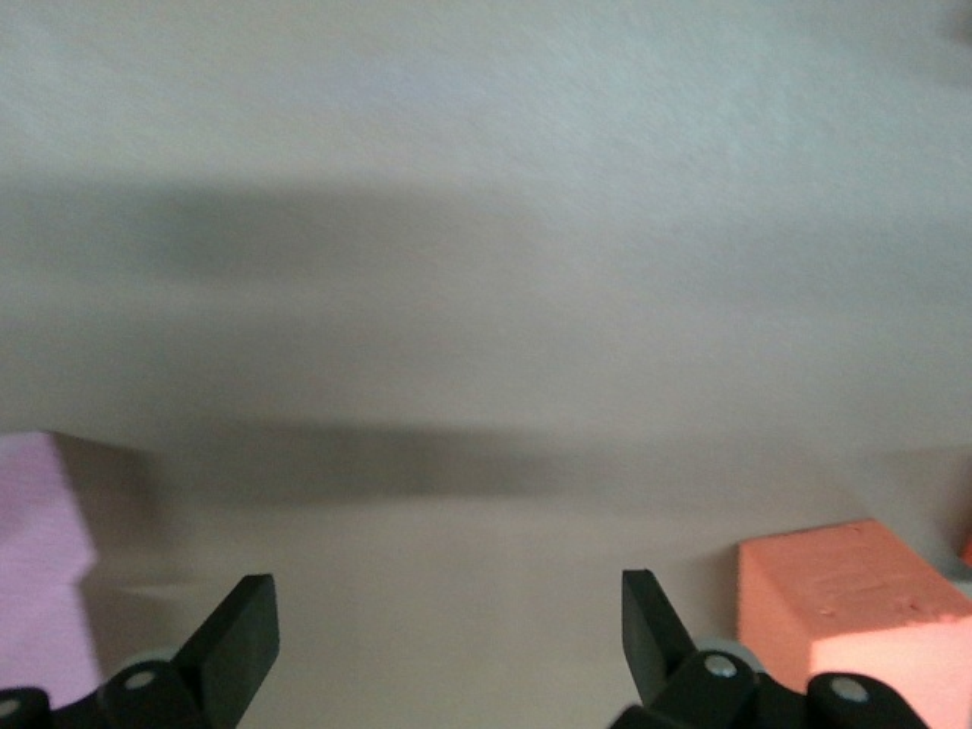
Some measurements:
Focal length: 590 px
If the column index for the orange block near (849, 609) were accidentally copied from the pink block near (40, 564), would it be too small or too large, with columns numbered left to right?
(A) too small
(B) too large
A
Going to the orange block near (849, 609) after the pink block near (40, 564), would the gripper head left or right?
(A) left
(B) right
B
